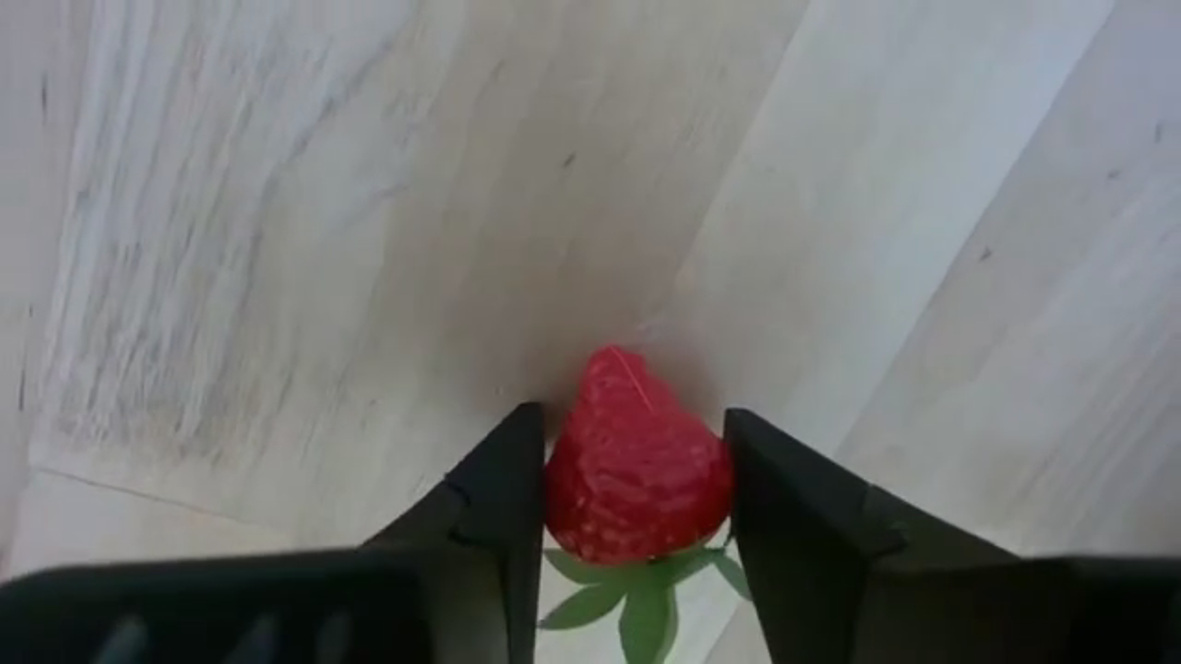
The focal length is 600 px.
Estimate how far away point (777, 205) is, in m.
0.097
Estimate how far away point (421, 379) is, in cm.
9.9
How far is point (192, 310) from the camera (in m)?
0.092
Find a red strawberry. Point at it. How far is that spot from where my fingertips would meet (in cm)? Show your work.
Where the fingertips would meet: pixel (650, 442), depth ≈ 11.0 cm
Red strawberry: pixel (637, 471), depth ≈ 8.9 cm
Forward = object depth - fingertip depth = 8.9 - 11.0 = -2.1 cm
Right of the fingertips ≈ -0.4 cm
Down from the fingertips ≈ 0.1 cm
Distance = √(forward² + right² + down²) = √((-2.1)² + (-0.4)² + 0.1²) = 2.1 cm
